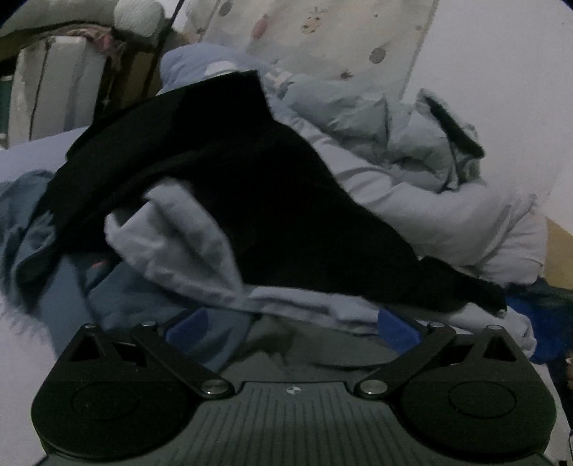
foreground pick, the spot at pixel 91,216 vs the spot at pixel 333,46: the spot at pixel 91,216
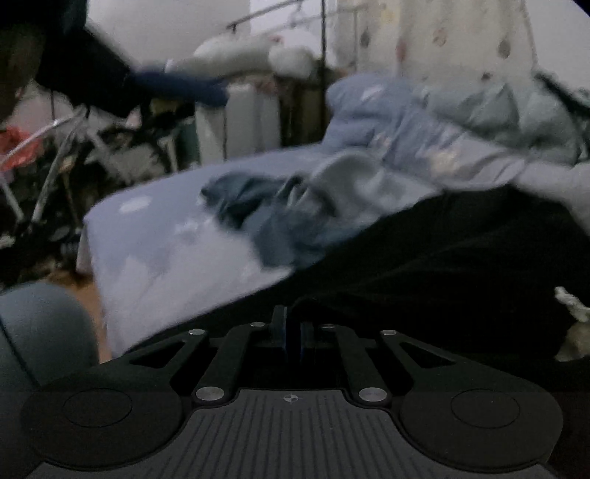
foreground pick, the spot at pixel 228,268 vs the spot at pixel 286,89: the spot at pixel 228,268
